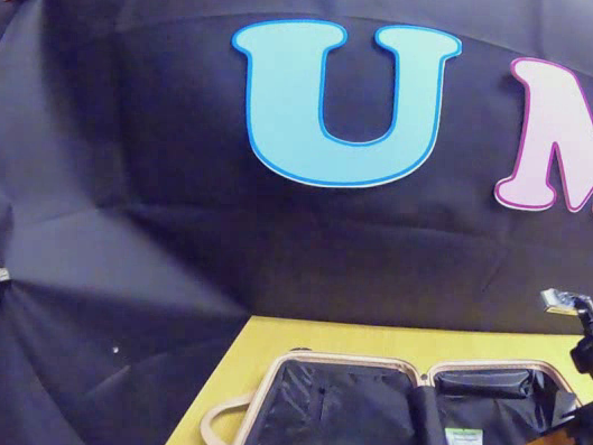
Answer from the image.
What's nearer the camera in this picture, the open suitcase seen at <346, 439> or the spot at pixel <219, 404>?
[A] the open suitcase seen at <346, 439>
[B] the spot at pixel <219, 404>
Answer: [A] the open suitcase seen at <346, 439>
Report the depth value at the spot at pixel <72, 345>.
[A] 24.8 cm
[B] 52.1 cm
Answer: [B] 52.1 cm
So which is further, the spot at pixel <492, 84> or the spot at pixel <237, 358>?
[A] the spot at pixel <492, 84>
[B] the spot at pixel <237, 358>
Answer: [B] the spot at pixel <237, 358>
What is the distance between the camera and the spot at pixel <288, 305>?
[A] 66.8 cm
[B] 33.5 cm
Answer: [A] 66.8 cm
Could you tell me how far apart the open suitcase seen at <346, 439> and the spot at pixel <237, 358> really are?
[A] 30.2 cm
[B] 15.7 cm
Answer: [A] 30.2 cm
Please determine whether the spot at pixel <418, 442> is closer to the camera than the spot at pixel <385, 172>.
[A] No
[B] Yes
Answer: [B] Yes
